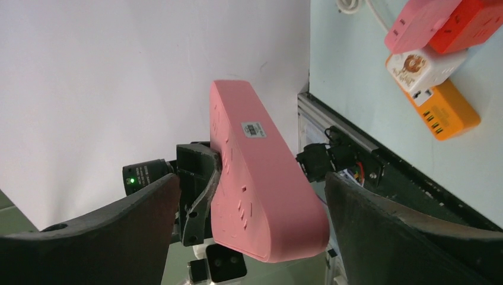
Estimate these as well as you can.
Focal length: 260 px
Prompt: right shift needed to reach the plug at [420, 68]?
A) No
B) Yes
Response: B)

Prompt: What lateral offset separates the red cube socket from the gripper's fingertips?
A) left 21.6 cm
B) right 21.6 cm
Response: B)

Prompt: What's the remaining forward stroke to the plug at [420, 68]?
A) 60.4 cm
B) 18.8 cm
C) 33.7 cm
D) 108.2 cm
Response: B)

Prompt: Need depth of the red cube socket from the camera.
A) 46.0 cm
B) 24.6 cm
Response: B)

